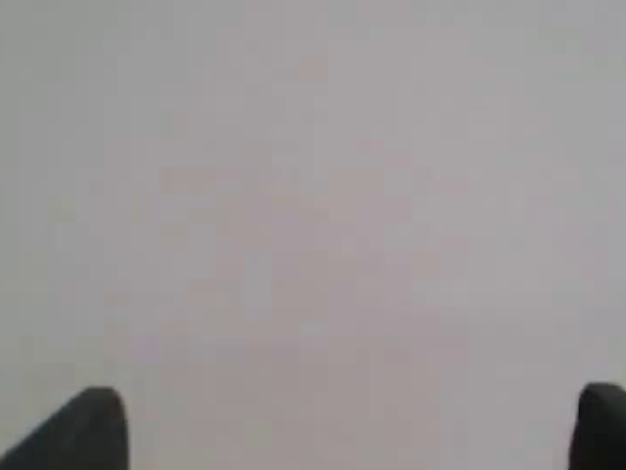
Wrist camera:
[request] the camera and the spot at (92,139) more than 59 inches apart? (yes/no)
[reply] no
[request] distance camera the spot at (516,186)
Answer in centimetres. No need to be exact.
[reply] about 57 centimetres
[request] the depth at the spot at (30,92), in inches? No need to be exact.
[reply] about 24 inches
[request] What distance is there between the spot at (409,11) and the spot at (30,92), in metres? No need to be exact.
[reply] about 0.26 metres
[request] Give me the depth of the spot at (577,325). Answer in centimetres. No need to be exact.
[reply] about 61 centimetres
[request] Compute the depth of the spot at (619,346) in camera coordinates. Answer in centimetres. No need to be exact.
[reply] about 62 centimetres
